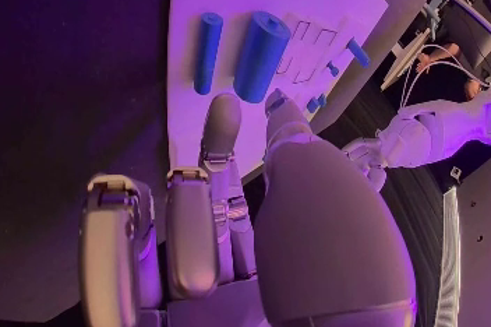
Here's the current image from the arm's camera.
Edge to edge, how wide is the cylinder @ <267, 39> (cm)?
Approximately 2.9 cm.
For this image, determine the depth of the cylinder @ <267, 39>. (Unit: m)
Approximately 0.119 m.
